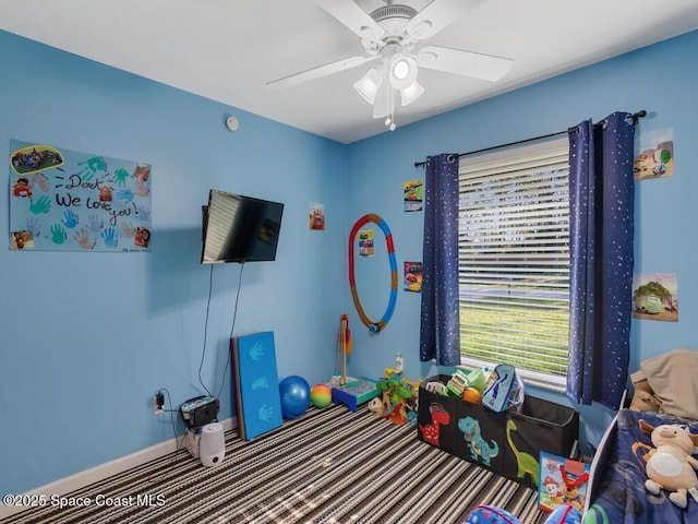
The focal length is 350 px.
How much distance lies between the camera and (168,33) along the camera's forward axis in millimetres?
1868

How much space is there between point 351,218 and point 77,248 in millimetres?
2283

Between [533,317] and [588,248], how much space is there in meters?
0.62

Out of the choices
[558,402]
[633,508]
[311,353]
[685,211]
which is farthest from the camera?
[311,353]

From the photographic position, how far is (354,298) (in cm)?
360

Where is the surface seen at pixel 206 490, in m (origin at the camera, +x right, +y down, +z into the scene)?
(-0.83, 1.33, 2.06)

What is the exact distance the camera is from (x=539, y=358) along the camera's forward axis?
2465 millimetres

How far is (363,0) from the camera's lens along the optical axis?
1595mm

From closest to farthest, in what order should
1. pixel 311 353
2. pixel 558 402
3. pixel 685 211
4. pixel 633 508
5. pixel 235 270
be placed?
pixel 633 508 < pixel 685 211 < pixel 558 402 < pixel 235 270 < pixel 311 353

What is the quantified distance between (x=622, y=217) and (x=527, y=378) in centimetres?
120

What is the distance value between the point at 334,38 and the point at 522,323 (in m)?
2.20

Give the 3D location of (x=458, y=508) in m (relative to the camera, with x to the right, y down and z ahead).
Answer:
(0.60, 1.34, 1.92)

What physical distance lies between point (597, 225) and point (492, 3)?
1.36 meters

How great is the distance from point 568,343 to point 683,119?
54.2 inches

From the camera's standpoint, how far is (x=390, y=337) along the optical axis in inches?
130

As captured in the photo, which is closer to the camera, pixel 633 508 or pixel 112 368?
pixel 633 508

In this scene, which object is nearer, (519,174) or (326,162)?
(519,174)

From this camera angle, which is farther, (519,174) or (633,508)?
(519,174)

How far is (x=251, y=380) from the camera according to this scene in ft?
9.01

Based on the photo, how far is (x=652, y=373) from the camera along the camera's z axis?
1.84 metres

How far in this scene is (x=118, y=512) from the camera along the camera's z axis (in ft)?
6.22

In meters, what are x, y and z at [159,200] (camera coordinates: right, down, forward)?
(-1.29, -0.42, 2.41)

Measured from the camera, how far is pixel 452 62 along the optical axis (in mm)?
1599
